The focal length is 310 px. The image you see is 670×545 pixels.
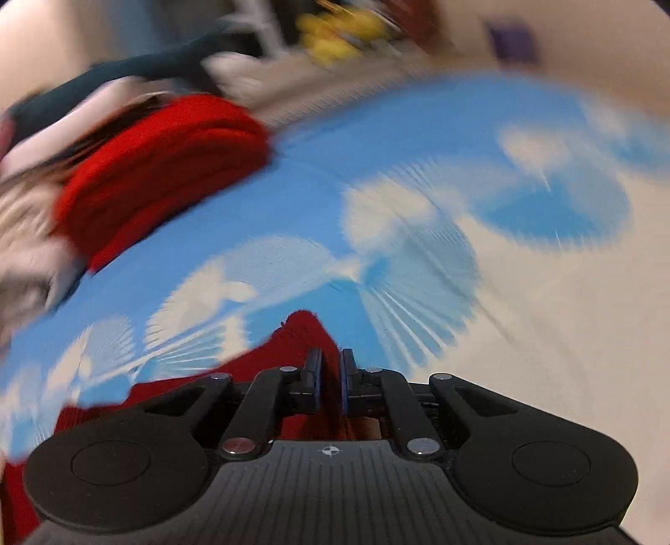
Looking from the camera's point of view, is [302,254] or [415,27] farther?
[415,27]

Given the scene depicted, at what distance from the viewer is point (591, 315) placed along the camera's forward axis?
0.19 metres

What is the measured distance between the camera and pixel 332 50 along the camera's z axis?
1003 millimetres

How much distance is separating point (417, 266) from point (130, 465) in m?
0.29

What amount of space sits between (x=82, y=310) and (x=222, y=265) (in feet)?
1.38

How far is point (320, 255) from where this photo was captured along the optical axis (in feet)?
1.23

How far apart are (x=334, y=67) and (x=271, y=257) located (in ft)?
3.32

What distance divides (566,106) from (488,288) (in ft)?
2.15

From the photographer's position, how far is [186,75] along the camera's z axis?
656mm

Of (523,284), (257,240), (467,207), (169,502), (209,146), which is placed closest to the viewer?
(169,502)

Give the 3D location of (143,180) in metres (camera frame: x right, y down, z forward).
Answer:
(-0.429, -0.228, 0.587)

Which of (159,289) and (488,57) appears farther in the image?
(488,57)

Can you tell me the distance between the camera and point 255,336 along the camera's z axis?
312 mm

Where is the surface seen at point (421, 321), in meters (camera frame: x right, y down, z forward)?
(0.074, 0.034, 0.257)

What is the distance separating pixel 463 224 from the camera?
0.33 meters

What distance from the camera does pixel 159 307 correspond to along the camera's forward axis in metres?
0.42

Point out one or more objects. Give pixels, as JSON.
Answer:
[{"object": "red knit", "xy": [302, 336]}]

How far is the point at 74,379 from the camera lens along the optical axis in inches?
14.30
